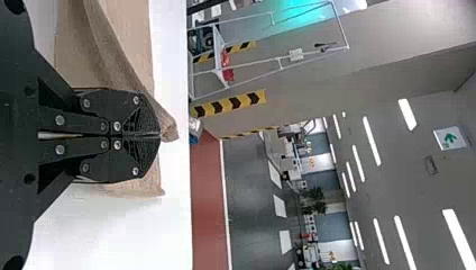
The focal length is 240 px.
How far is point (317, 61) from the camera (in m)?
2.229
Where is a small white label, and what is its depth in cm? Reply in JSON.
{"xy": [450, 138], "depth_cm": 250.6}
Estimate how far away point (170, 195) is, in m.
0.468
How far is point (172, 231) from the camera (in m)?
0.448
